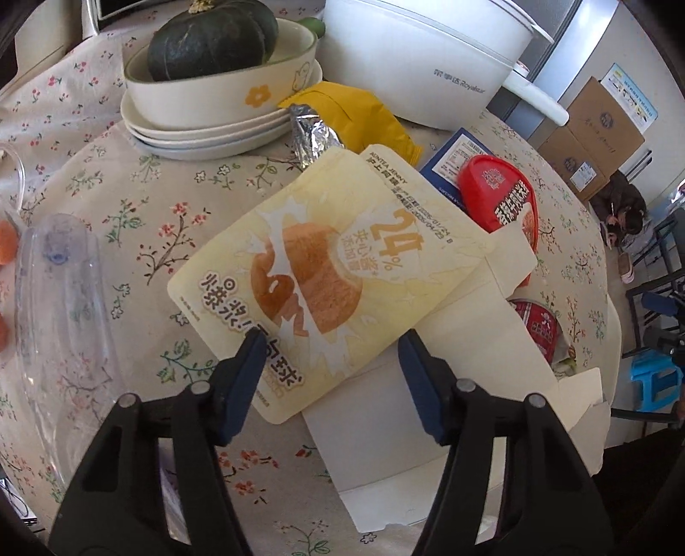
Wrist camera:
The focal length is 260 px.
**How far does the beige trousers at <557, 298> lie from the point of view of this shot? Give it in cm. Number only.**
not in this picture

**Find the real distance, not the image one, between the cream bowl at <223, 92> and the spot at pixel <474, 140>. Give it in cm. Number only.**
23.1

